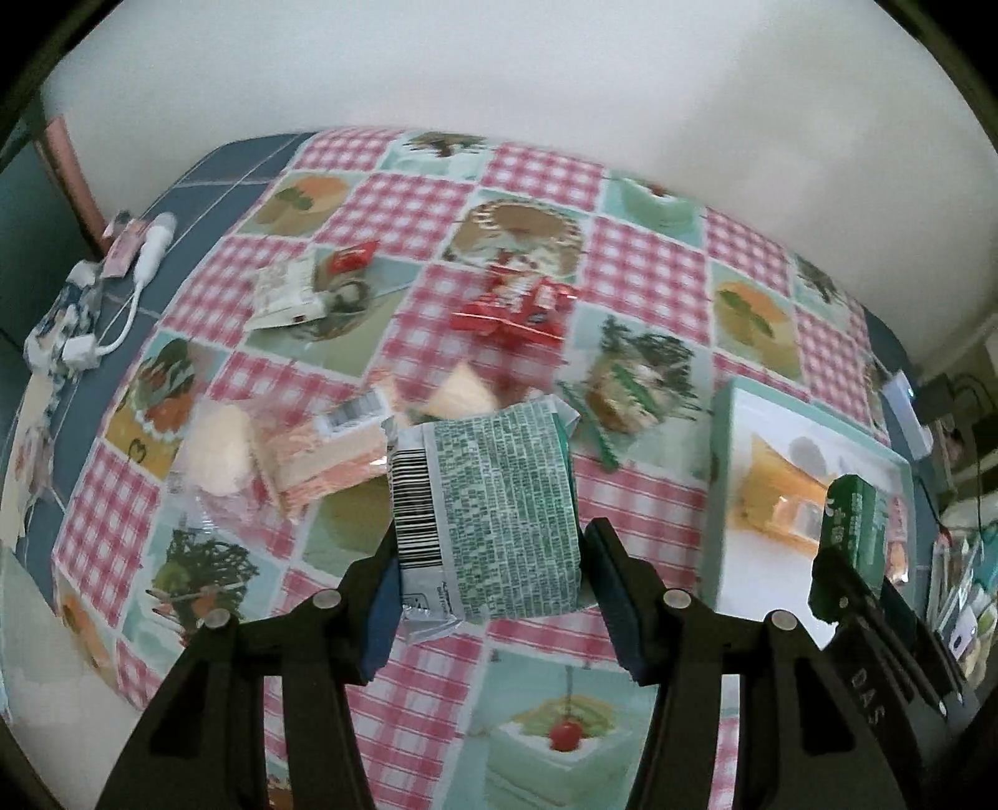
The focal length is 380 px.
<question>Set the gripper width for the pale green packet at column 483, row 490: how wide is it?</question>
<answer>49 mm wide.</answer>
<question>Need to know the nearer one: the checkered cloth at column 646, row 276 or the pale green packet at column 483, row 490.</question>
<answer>Pretty sure it's the pale green packet.</answer>
